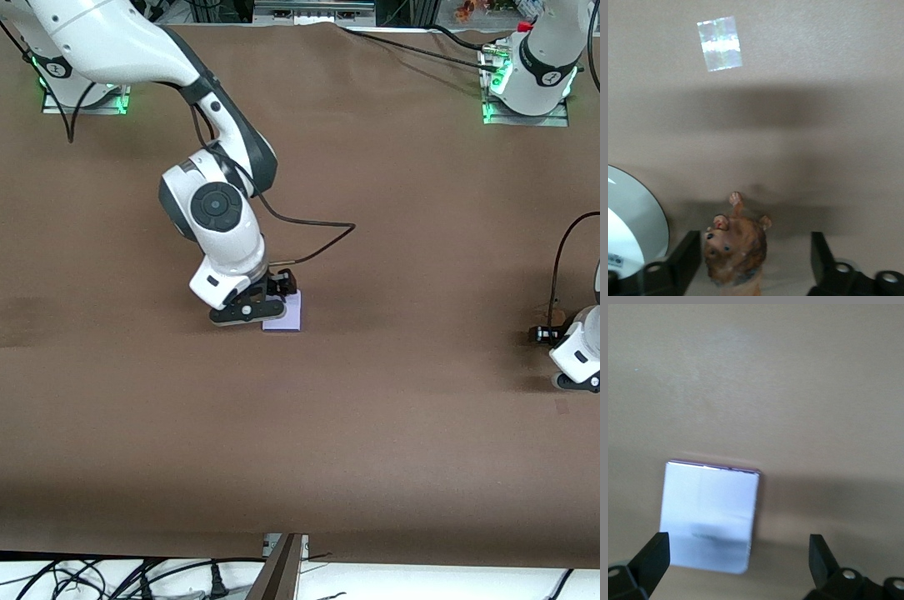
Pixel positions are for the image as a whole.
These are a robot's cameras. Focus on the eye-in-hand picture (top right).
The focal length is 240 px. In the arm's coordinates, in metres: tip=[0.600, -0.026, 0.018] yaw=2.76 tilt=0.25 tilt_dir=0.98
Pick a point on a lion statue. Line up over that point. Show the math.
Lion statue: pixel (734, 247)
Going straight down, the gripper lands at: (755, 240)
Offset right in the picture ≈ -0.007 m
Offset up in the picture ≈ 0.023 m (as if seen from straight overhead; perspective puts the point's pixel below the landing spot)
Picture right, in the arm's axes = (cos(yaw), sin(yaw)) = (cos(2.76), sin(2.76)) = (-0.928, 0.372)
Picture up, in the arm's axes = (-sin(yaw), cos(yaw)) = (-0.372, -0.928)
Move = offset right · picture right + offset up · picture up = -0.007 · (-0.928, 0.372) + 0.023 · (-0.372, -0.928) = (-0.002, -0.024) m
Goal = tip + move = (0.600, -0.026) + (-0.002, -0.024) = (0.598, -0.050) m
Distance to move = √((-0.002)² + (-0.024)²) = 0.024 m
Lined up already (within 0.02 m)? 0.024 ≥ 0.02, so no
